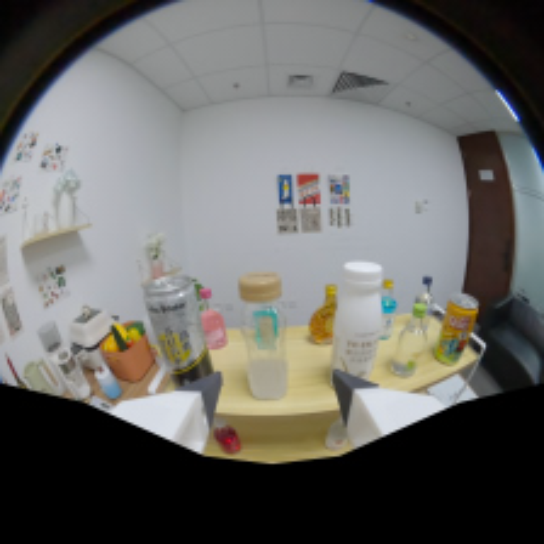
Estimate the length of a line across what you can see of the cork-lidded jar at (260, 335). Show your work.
Actual span ≈ 3.9 cm
Edge pixels: (244, 337), (285, 334)
Span in the image = √((285 − 244)² + (337 − 334)²) = 41 px
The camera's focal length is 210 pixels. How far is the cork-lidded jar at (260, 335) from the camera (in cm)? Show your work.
Depth = focal length × actual span ÷ span in the image = 210 × 3.9 ÷ 41 = 20.0 cm
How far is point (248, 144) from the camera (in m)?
1.753
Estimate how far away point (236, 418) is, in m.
0.348
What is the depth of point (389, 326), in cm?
29.7
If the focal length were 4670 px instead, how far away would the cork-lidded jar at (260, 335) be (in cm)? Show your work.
Depth = focal length × actual span ÷ span in the image = 4670 × 3.9 ÷ 41 = 444.2 cm
